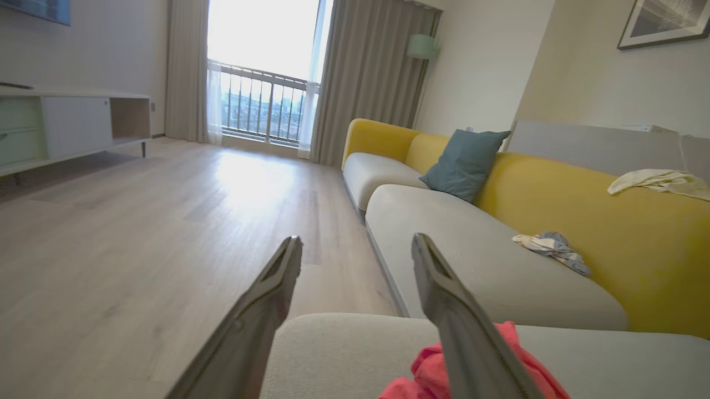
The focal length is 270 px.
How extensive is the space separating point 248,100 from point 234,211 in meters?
2.27

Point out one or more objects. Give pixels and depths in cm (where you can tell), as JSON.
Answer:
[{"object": "cream wall", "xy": [582, 82], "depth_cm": 171.4}, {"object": "railed balcony window", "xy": [260, 66]}]

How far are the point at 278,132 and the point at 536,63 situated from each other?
2.84 metres

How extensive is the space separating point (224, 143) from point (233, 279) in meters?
2.76

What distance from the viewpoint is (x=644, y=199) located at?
790mm

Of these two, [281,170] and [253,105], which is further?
[253,105]

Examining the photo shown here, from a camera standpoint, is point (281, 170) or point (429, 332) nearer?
point (429, 332)

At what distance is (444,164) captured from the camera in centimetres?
165.8

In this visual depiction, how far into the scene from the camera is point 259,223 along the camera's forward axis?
1.54m

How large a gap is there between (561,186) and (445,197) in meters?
0.49

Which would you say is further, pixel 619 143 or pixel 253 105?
pixel 253 105

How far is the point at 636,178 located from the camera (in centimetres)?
86.5

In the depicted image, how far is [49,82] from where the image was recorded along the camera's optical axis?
5.201 feet

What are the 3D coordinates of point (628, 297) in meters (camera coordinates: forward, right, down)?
(0.743, 0.773, 0.274)

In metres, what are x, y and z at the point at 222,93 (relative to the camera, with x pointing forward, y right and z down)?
(3.264, -1.582, -1.279)

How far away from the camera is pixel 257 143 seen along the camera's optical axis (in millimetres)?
3437

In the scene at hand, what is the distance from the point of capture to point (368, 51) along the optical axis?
3299 millimetres

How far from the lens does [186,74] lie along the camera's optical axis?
295.7cm
